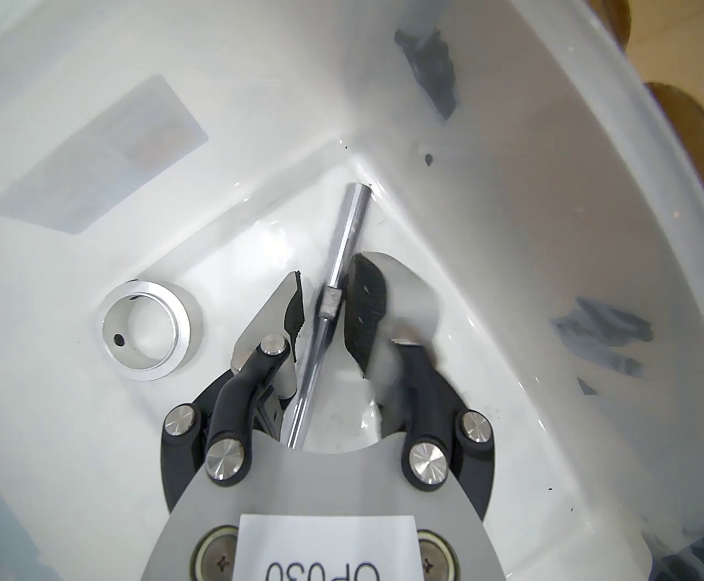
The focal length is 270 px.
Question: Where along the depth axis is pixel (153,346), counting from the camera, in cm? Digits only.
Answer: 13.8

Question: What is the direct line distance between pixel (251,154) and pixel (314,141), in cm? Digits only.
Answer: 3.2

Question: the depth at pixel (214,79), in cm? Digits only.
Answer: 13.0

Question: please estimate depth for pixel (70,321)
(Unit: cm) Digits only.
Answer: 13.8

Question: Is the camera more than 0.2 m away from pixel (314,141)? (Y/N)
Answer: N

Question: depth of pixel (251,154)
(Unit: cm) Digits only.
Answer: 13.2

